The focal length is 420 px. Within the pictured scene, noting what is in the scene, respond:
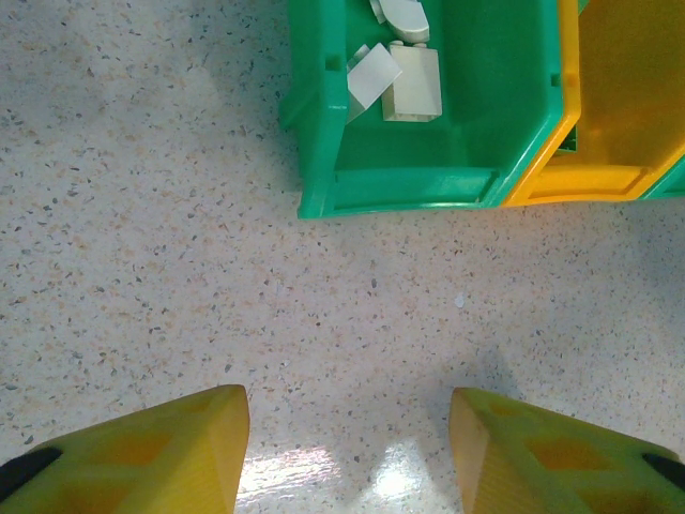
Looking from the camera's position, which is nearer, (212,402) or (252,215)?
(212,402)

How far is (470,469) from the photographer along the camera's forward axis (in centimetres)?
7.9

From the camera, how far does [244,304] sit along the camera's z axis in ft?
0.731

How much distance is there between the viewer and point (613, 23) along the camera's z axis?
0.941 feet

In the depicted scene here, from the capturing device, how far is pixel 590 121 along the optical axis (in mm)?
304

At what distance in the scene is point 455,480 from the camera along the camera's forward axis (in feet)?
0.899

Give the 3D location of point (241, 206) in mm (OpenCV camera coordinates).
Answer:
(-54, -27, 222)

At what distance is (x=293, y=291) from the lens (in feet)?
0.763

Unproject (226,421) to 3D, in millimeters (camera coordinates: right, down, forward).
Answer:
(-22, 31, 78)

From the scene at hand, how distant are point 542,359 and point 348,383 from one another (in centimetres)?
15.1

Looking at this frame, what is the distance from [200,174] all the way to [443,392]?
0.645 ft

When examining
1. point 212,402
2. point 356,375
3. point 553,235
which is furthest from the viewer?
point 553,235

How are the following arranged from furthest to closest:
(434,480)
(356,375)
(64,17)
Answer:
(434,480)
(356,375)
(64,17)

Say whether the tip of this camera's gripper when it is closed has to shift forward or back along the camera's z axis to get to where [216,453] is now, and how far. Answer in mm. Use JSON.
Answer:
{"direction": "back", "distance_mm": 20}

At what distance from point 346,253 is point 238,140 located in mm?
86

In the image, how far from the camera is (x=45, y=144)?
0.620ft

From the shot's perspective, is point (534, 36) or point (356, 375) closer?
point (534, 36)

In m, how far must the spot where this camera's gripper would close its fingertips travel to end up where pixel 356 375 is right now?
0.158

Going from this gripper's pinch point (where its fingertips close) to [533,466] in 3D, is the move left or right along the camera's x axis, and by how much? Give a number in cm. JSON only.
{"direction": "right", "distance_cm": 2.6}

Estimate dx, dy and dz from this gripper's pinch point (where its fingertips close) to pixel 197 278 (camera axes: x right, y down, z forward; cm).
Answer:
(-7.6, -2.3, 12.1)

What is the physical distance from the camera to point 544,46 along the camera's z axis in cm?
19.4

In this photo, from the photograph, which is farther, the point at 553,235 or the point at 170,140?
the point at 553,235

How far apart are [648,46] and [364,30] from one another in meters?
0.188

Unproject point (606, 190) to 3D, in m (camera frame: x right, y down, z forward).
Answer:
(0.172, -0.043, 0.270)

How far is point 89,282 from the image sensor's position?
19.6 cm

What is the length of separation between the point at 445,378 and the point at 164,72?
24.0cm
